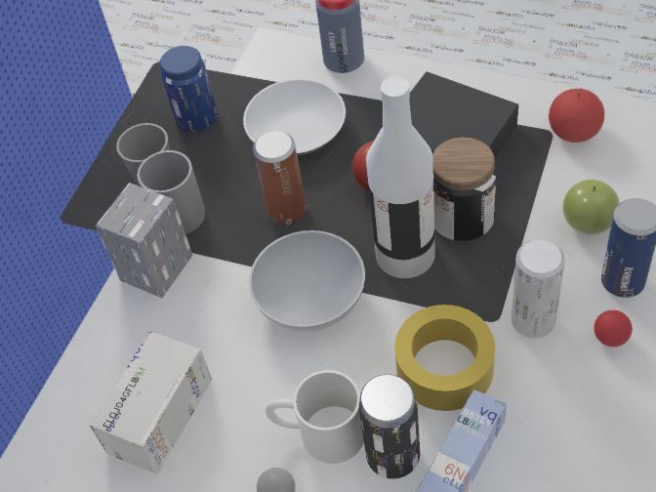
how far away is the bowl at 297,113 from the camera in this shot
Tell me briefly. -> Roughly 1.49 metres from the viewpoint.
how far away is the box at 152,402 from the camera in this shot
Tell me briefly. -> Roughly 1.16 metres from the viewpoint.
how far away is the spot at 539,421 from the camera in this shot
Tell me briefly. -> Roughly 1.18 metres from the viewpoint.
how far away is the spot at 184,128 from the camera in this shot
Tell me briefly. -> Roughly 1.49 metres from the viewpoint.
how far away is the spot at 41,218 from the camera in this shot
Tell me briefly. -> Roughly 1.72 metres from the viewpoint.
